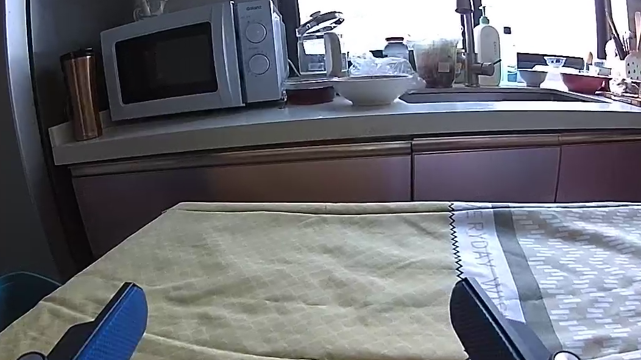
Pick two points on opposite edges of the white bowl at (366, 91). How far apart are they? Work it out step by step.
True span ≈ 14.9 cm
Edges: (337, 92), (407, 89)
Apparent span = sqrt((407 - 337)^2 + (92 - 89)^2) = 70 px
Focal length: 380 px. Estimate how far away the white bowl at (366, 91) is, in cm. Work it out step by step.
Depth = focal length * true span / apparent span = 380 * 14.9 / 70 = 80.9 cm
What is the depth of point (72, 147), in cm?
69.1
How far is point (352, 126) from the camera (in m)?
0.651
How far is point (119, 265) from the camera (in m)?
0.364
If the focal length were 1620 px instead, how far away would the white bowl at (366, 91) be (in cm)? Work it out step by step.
Depth = focal length * true span / apparent span = 1620 * 14.9 / 70 = 344.8 cm
